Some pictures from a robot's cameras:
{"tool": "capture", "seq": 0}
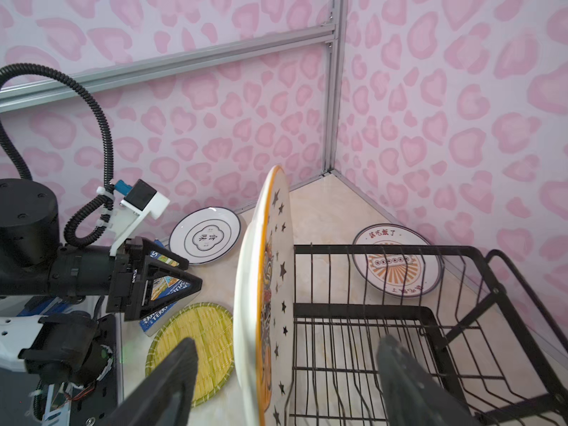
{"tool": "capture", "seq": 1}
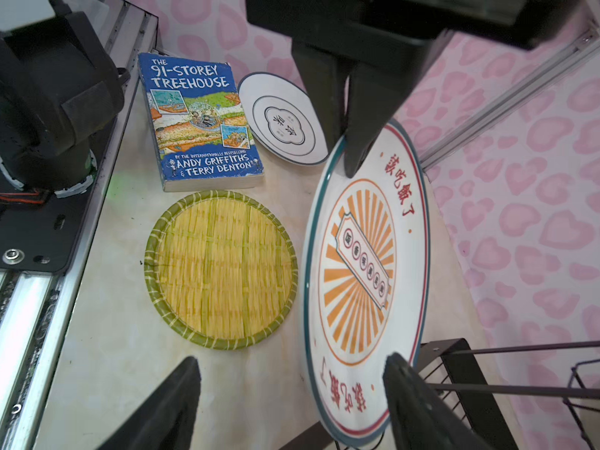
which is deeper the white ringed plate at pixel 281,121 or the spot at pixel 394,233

The white ringed plate at pixel 281,121.

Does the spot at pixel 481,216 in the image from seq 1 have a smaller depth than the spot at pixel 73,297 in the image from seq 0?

No.

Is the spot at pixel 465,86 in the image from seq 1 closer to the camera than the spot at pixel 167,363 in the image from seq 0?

No.

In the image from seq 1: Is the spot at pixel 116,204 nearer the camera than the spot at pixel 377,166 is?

No.

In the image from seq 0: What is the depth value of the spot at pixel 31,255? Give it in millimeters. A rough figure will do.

235 mm.

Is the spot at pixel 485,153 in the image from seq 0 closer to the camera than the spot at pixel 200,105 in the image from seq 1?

No.

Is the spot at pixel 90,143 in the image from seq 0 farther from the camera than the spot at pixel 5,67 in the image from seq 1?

Yes.

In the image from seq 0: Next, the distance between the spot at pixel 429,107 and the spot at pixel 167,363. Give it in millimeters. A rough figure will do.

614 mm.

